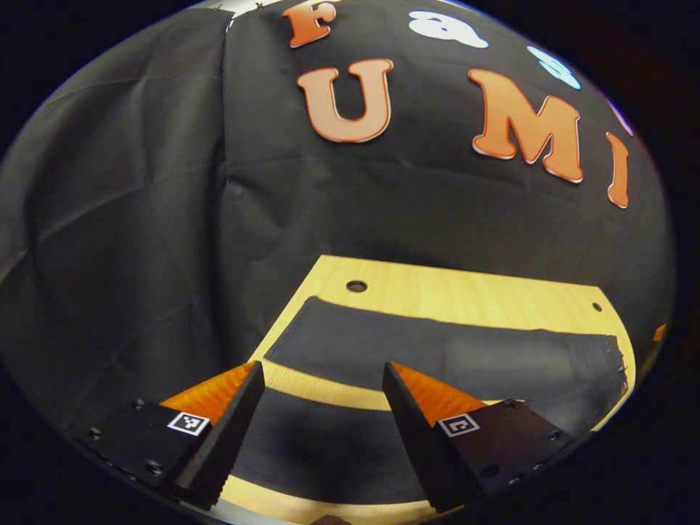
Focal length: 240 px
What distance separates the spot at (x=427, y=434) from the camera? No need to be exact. Approx. 7 cm.
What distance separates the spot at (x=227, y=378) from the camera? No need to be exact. Approx. 11 cm.
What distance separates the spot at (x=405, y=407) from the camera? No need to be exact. Approx. 10 cm.
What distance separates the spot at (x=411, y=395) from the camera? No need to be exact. Approx. 10 cm.
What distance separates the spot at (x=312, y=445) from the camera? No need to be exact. Approx. 20 cm.
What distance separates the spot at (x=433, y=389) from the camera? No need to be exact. Approx. 11 cm.
